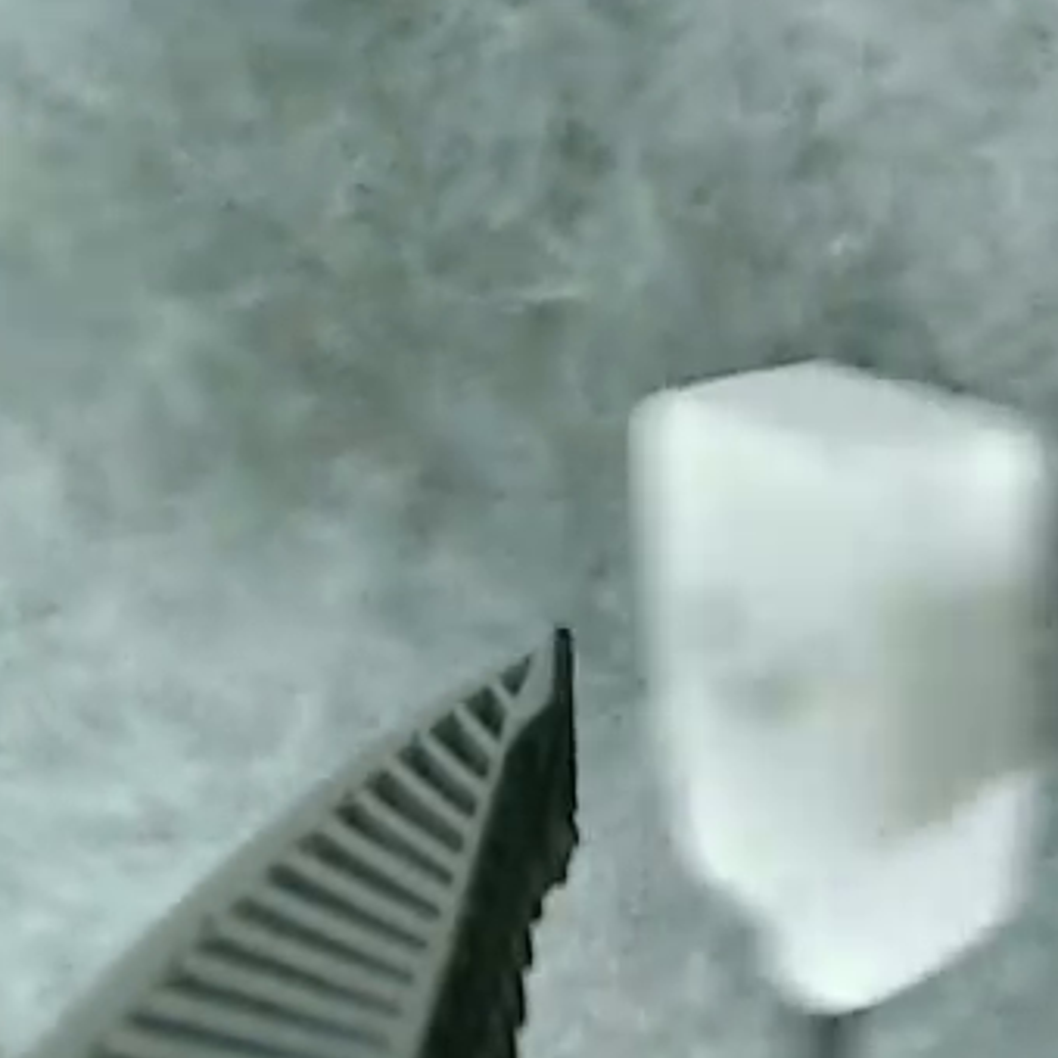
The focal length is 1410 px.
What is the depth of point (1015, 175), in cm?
10.9
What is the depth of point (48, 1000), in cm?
15.1
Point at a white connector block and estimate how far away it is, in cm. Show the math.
Pixel: (847, 530)
Edges: (651, 687), (1047, 687)
Span in pixels = 1047 - 651 = 396 px
Real span ≈ 3.6 cm
Distance = focal length · real span / span in pixels = 1410 · 3.6 / 396 = 12.8 cm
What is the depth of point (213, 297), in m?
0.117
